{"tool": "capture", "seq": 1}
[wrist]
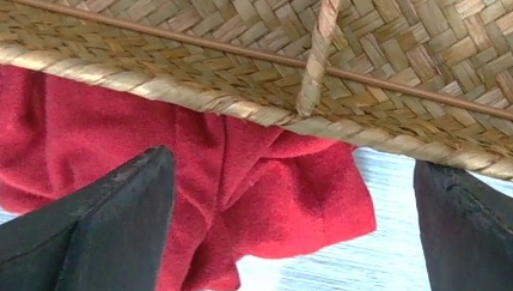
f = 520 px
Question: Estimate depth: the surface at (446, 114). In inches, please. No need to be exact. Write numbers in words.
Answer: Seven inches.

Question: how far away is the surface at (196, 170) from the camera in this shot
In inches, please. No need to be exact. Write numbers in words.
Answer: Seven inches.

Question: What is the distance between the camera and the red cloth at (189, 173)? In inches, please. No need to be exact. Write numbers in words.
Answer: Seven inches.

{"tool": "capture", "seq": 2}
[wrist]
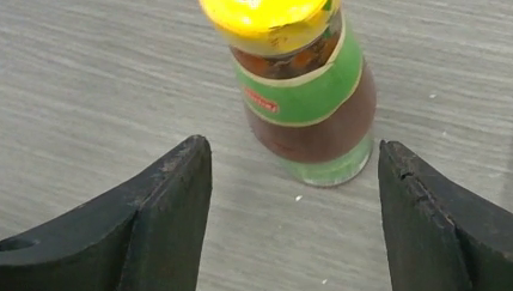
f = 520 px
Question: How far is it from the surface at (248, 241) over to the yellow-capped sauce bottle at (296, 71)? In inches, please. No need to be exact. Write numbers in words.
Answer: Seven inches.

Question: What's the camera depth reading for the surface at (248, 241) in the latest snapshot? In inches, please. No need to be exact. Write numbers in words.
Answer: Eleven inches.

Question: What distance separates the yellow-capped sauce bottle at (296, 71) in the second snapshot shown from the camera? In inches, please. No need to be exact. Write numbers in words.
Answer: Five inches.

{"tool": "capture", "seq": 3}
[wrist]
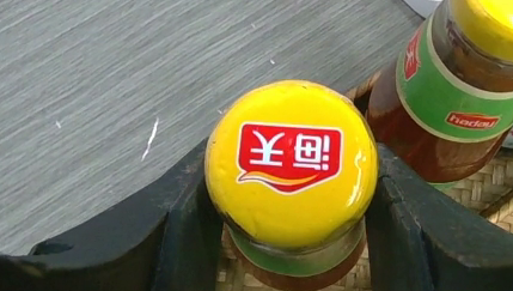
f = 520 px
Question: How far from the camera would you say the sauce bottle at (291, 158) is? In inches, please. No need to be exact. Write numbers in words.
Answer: Four inches.

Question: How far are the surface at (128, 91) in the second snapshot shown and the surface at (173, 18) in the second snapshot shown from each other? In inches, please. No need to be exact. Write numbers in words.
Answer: Two inches.

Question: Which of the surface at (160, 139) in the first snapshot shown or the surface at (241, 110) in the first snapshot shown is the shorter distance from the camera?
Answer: The surface at (241, 110) in the first snapshot shown.

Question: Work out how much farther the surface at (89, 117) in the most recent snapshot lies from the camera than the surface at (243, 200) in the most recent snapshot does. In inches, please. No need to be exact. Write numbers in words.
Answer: Eight inches.

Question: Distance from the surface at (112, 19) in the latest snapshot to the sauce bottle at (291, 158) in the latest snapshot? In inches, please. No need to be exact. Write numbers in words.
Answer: Ten inches.

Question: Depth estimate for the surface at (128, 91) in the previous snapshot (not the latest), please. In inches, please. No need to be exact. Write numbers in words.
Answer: Thirteen inches.

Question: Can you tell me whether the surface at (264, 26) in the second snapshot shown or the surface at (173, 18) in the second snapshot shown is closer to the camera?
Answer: The surface at (264, 26) in the second snapshot shown.

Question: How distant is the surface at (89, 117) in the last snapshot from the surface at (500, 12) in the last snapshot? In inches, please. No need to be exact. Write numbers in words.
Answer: Ten inches.

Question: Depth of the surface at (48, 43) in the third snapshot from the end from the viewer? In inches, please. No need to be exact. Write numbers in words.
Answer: Six inches.

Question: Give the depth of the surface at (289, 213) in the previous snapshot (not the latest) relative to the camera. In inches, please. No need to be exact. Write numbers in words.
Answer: Eleven inches.

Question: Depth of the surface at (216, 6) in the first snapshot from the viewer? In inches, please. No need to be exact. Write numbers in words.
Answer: Seven inches.

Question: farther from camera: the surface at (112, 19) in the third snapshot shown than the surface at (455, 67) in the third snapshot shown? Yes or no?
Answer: Yes.

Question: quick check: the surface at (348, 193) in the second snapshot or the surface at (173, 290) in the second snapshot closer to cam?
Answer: The surface at (173, 290) in the second snapshot.

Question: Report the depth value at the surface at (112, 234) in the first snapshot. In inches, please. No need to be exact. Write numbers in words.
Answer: Four inches.

